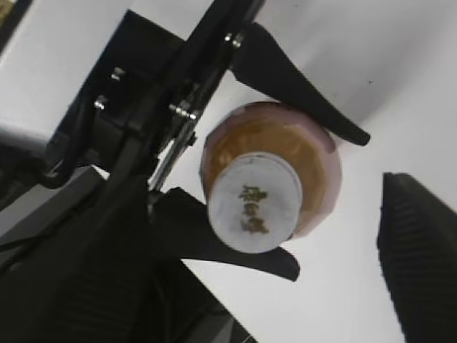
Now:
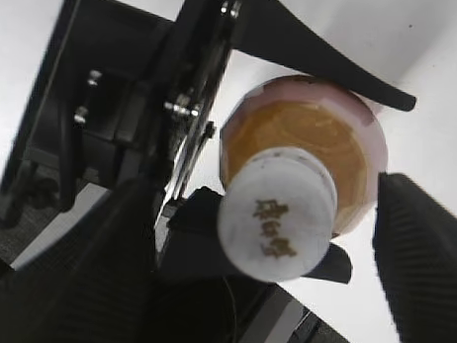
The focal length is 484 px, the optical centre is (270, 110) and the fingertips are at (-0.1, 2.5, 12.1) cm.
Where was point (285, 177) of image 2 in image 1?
[267, 172]
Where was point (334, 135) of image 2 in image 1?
[302, 154]
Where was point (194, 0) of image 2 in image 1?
[204, 27]
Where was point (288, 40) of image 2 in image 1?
[277, 72]
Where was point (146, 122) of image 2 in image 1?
[152, 118]
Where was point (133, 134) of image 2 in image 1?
[141, 125]
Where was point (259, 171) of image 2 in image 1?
[247, 164]
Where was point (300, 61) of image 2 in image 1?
[282, 91]
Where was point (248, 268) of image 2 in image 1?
[228, 238]
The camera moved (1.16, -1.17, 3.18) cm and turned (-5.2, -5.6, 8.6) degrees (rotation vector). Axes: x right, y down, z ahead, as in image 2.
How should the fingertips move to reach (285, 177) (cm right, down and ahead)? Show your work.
Same point in image 1: (267, 172)
Lens distortion: small
Without the rotation = (267, 172) rotated by (5.2, 5.6, -8.6) degrees = (320, 124)
Parallax in y = 124 - 177 = -53 px
Pixels from centre = 124 - 110 = 14 px
Depth = (focal length * move down - pixels from centre * move ahead) / parallax = (484 * (-1.17) - 14 * 3.18) / (-53) = (-566.28 - 44.52) / (-53) = -610.8 / (-53) = 11.5 cm
Right of the camera = (x - centre x) * depth / focal length = (285 - 270) * 11.5 / 484 = 0.4 cm
Down from the camera = (y - centre y) * depth / focal length = (177 - 110) * 11.5 / 484 = 1.6 cm
Offset = (right, down, depth) - fingertips = (0.4, 1.6, 11.5) - (-0.1, 2.5, 12.1) = (0.5, -0.9, -0.6) cm
Would the fingertips close on that exact spot? maybe
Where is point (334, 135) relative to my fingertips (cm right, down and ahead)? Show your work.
Same point in image 1: (302, 154)
Lens distortion: small
Without the rotation = (302, 154) rotated by (5.2, 5.6, -8.6) degrees = (353, 101)
Parallax in y = 101 - 135 = -34 px
Pixels from centre = 101 - 110 = -9 px
Depth = (focal length * move down - pixels from centre * move ahead) / parallax = (484 * (-1.17) - (-9) * 3.18) / (-34) = (-566.28 - (-28.62)) / (-34) = -537.66 / (-34) = 15.8 cm
Right of the camera = (x - centre x) * depth / focal length = (334 - 270) * 15.8 / 484 = 2.1 cm
Down from the camera = (y - centre y) * depth / focal length = (135 - 110) * 15.8 / 484 = 0.8 cm
Offset = (right, down, depth) - fingertips = (2.1, 0.8, 15.8) - (-0.1, 2.5, 12.1) = (2.2, -1.7, 3.7) cm
Would the fingertips close on that exact spot? no
